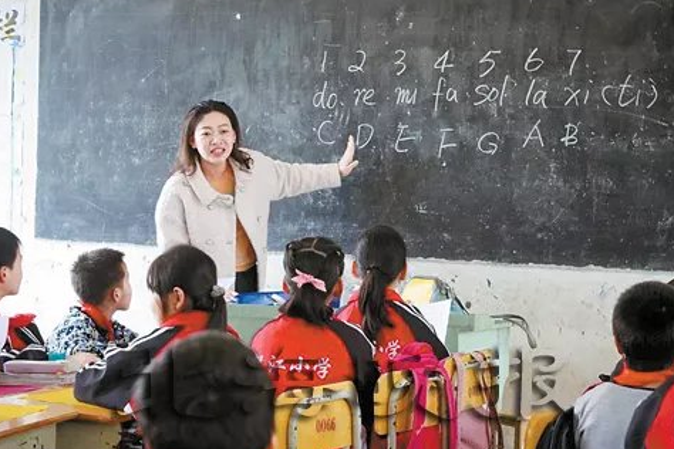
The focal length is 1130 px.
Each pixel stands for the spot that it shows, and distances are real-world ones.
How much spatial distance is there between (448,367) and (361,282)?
1.49 feet

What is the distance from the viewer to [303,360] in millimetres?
2788

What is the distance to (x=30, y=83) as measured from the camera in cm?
531

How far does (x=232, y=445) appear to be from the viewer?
1366mm

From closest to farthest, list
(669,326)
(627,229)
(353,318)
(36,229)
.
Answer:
(669,326) → (353,318) → (627,229) → (36,229)

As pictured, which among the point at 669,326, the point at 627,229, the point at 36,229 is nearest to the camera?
the point at 669,326

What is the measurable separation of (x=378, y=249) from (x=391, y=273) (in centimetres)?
8

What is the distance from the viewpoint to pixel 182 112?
199 inches

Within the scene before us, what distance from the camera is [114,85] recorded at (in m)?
5.16

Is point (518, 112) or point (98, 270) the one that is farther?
point (518, 112)

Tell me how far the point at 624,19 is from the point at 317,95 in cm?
130

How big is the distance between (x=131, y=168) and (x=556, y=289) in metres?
1.98

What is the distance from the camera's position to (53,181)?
525 cm

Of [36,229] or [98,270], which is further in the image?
[36,229]

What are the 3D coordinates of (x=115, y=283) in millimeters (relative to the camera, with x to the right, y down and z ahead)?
(-652, 174, 3324)

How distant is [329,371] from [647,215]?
2.09 metres

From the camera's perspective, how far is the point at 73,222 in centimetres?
522

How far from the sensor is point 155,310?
2.80m

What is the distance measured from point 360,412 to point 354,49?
232 cm

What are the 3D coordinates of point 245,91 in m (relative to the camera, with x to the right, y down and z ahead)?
(-0.40, -0.58, 4.94)

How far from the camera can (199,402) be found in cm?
137

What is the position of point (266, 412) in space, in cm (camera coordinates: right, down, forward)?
(-9, 24, 144)

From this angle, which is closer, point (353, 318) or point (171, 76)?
point (353, 318)
